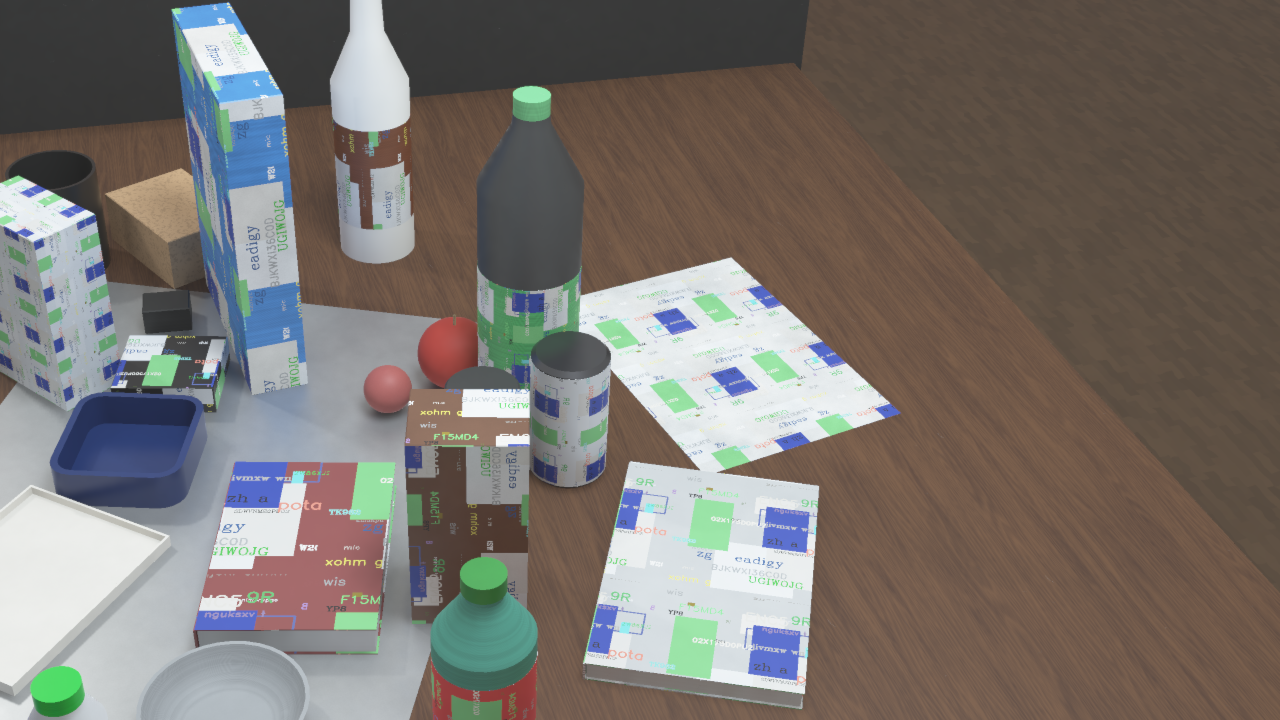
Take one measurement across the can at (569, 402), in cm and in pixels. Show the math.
Real size ≈ 13.3 cm
Endpoints: (568, 487), (571, 331)
Size in the image = √((571 - 568)² + (487 - 331)²) = 156 px
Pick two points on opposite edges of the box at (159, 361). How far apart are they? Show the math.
Real size ≈ 9.8 cm
Endpoints: (123, 354), (225, 376)
Size in the image = √((225 - 123)² + (376 - 354)²) = 104 px
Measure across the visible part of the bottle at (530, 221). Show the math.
Real size ≈ 23.1 cm
Endpoints: (530, 86), (530, 357)
Size in the image = 357 - 86 = 271 px
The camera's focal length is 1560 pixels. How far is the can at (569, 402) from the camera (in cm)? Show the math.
Distance from the camera = focal length × real size / size in the image = 1560 × 13.3 / 156 = 133.0 cm
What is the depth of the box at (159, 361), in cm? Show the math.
Distance from the camera = focal length × real size / size in the image = 1560 × 9.8 / 104 = 147.0 cm
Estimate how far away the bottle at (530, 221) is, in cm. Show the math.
Distance from the camera = focal length × real size / size in the image = 1560 × 23.1 / 271 = 133.0 cm
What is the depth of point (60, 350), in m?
1.335
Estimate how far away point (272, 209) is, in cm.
130.6
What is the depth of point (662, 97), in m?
1.944
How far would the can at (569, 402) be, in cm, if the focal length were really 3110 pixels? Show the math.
Distance from the camera = focal length × real size / size in the image = 3110 × 13.3 / 156 = 265.1 cm
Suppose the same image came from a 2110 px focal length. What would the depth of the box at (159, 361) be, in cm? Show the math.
Distance from the camera = focal length × real size / size in the image = 2110 × 9.8 / 104 = 198.8 cm
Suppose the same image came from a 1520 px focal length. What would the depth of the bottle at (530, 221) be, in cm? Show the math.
Distance from the camera = focal length × real size / size in the image = 1520 × 23.1 / 271 = 129.6 cm
